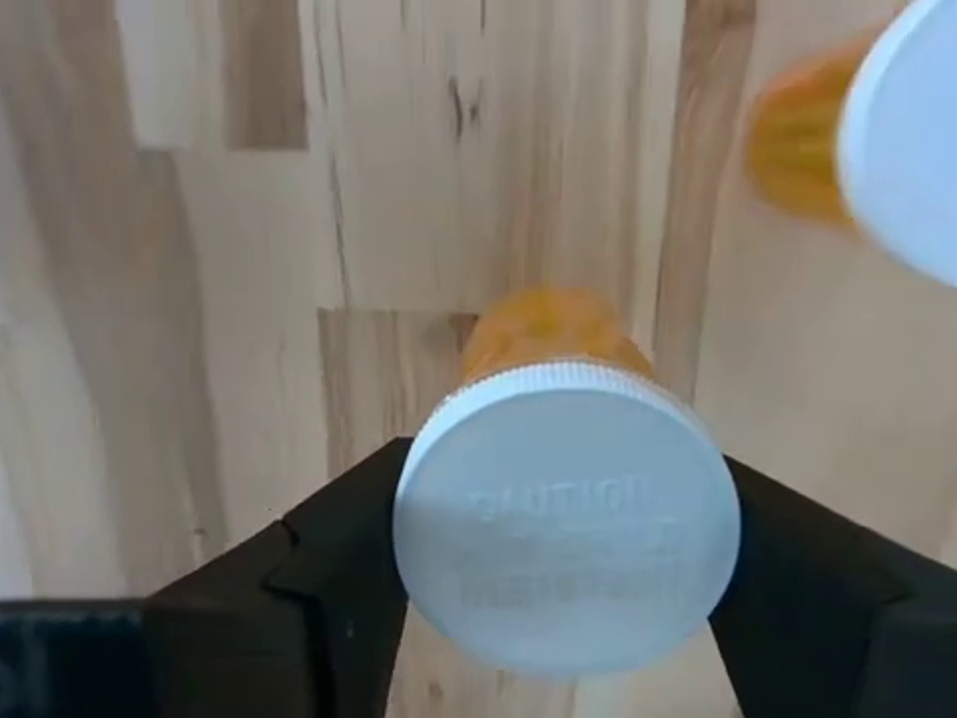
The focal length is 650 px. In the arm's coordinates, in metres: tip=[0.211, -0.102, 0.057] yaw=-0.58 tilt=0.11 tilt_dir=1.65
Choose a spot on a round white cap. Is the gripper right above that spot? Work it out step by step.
Round white cap: at (567, 511)
Going straight down, the gripper lands at: (558, 477)
Error right in the picture ≈ 0.001 m
Error up in the picture ≈ 0.008 m, after correcting for the viewing angle (in raw pixels, the point is below the landing spot)
Picture right, in the arm's axes = (cos(yaw), sin(yaw)) = (cos(-0.58), sin(-0.58)) = (0.836, -0.548)
Picture up, in the arm's axes = (-sin(yaw), cos(yaw)) = (0.548, 0.836)
Move = error right × picture right + error up × picture up = 0.001 × (0.836, -0.548) + 0.008 × (0.548, 0.836) = (0.005, 0.006) m
New position = tip + move = (0.211, -0.102) + (0.005, 0.006) = (0.216, -0.096) m
Length of the move = √(0.005² + 0.006²) = 0.008 m
Lined up (within 0.02 m)? 0.008 < 0.02, so yes
